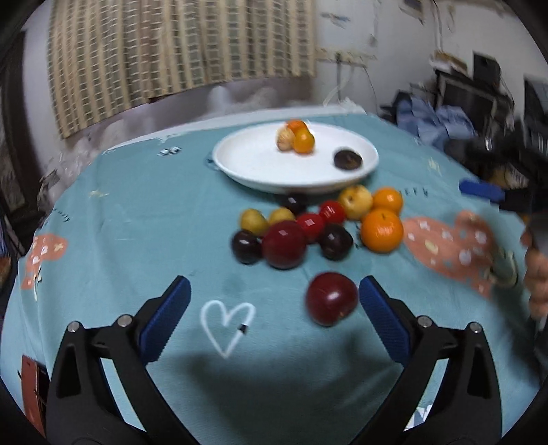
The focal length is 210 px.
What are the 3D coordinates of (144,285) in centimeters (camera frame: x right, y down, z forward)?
(-12.4, 6.5, 16.6)

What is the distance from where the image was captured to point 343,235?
179mm

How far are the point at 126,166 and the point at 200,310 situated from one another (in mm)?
394

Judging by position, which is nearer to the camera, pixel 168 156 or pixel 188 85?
pixel 168 156

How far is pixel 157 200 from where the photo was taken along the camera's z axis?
0.893 feet

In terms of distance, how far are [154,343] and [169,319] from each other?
1.7 cm

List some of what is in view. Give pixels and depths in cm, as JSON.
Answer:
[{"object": "dark fruit", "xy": [348, 159], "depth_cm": 27.8}, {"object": "white plate", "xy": [253, 164], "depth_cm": 32.4}, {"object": "white heart", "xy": [228, 320], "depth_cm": 14.7}]

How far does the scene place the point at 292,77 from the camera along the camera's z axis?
0.954 metres

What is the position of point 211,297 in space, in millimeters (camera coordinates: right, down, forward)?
(-52, 68, 162)

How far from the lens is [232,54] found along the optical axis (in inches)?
28.97

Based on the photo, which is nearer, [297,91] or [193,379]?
[193,379]

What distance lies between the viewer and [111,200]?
27.6 cm

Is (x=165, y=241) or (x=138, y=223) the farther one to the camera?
(x=138, y=223)

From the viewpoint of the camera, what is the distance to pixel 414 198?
0.795 feet

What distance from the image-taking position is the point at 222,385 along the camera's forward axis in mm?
107

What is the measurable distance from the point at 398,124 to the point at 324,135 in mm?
839

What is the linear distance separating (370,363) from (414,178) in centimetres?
27.7

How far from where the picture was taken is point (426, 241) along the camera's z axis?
0.187m
